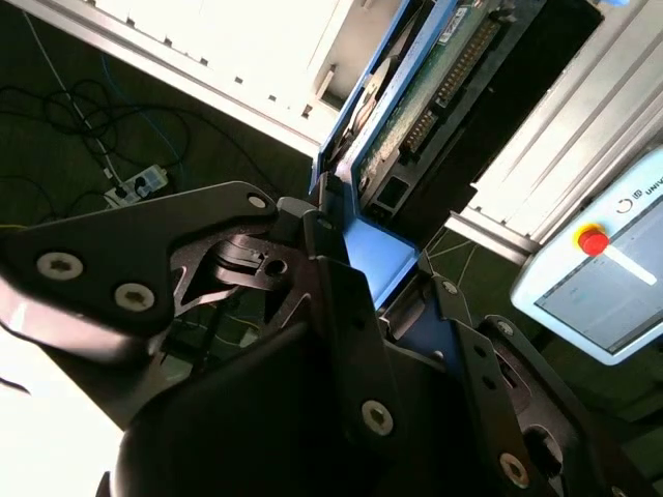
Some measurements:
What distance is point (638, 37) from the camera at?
41.0 centimetres
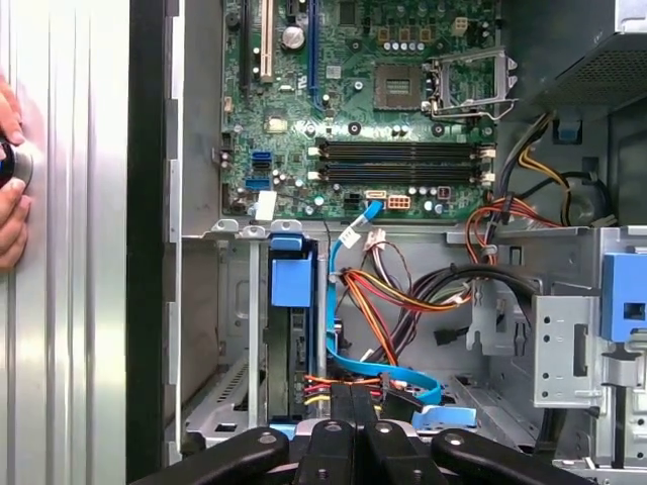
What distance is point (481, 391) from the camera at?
35.7 centimetres
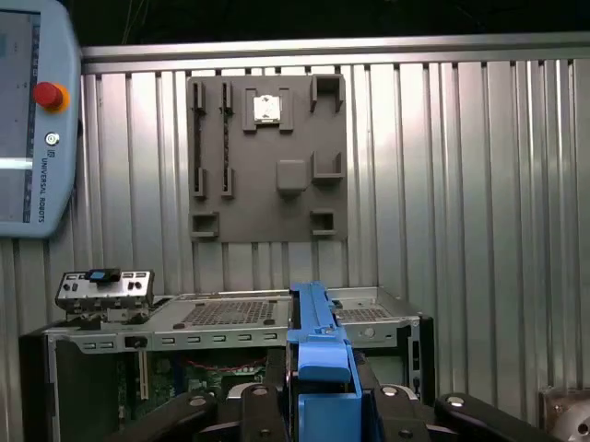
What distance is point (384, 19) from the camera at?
131.4 centimetres
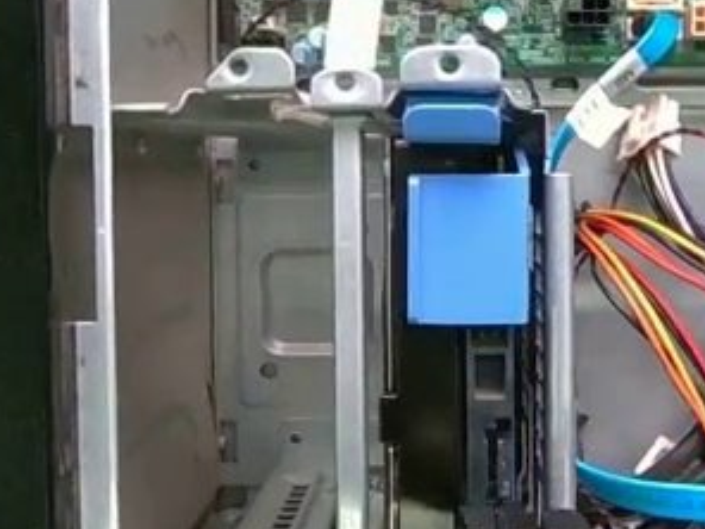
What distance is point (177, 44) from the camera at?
27.6 centimetres
